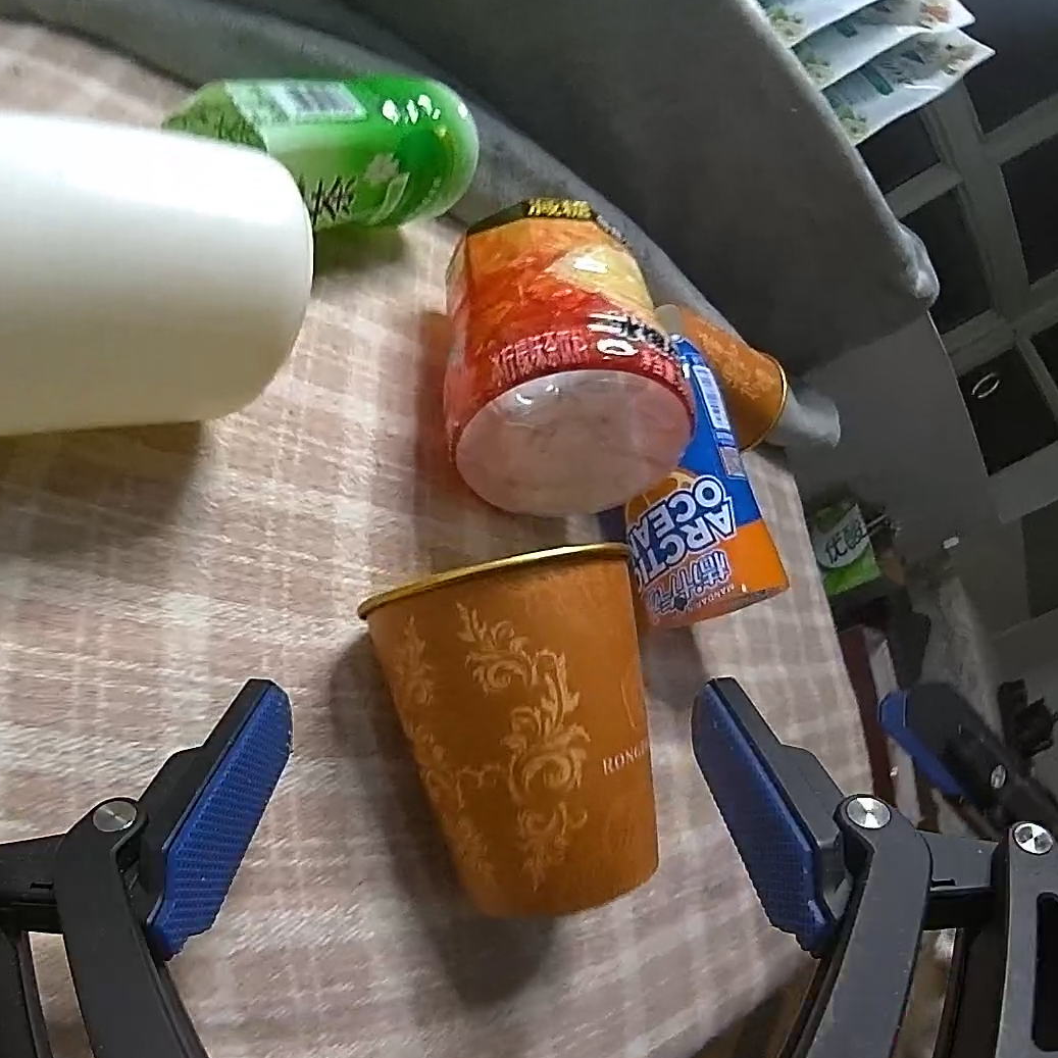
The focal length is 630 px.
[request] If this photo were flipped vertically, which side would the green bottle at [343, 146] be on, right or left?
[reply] Left
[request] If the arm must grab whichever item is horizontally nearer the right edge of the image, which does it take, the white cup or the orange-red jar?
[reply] The orange-red jar
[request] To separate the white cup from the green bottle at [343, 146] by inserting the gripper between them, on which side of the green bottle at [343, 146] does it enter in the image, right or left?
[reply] Left
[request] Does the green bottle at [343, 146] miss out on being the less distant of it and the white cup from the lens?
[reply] Yes
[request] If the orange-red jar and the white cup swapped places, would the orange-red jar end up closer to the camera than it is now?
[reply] Yes
